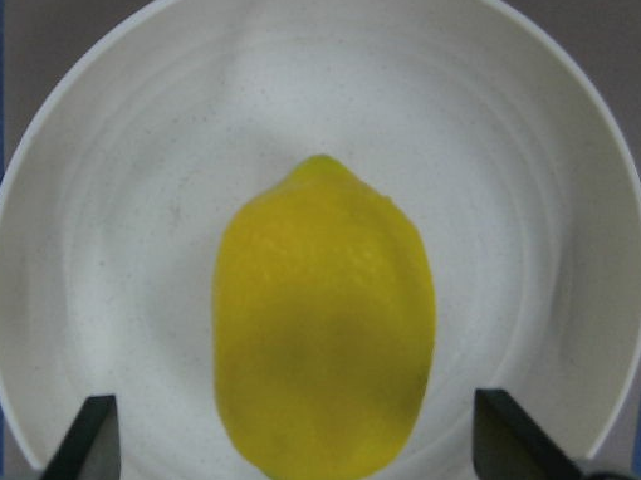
[request] gripper to the bowl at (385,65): go left or go right?
[reply] Right
[request] tcp to the bowl along the approach axis, how far
A rough figure will do.
[reply] About 3 cm
[request] You're looking through the wrist camera. How would you move to aim straight at the lemon? A rough figure will do.
[reply] Right by 1 cm, up by 3 cm
[request] In image space from the wrist cam, does the gripper go up or down toward the bowl?
[reply] Up
